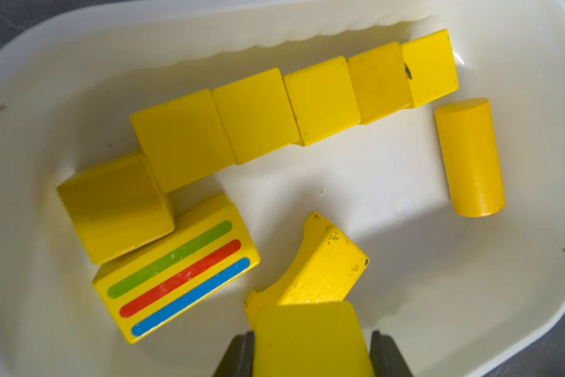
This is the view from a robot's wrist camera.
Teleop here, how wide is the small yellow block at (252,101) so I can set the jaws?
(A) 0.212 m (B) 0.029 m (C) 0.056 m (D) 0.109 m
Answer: (B)
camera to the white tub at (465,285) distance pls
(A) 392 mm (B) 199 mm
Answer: (B)
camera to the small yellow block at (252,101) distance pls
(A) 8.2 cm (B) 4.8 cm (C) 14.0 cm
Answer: (C)
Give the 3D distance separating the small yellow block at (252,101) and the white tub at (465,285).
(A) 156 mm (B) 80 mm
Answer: (A)
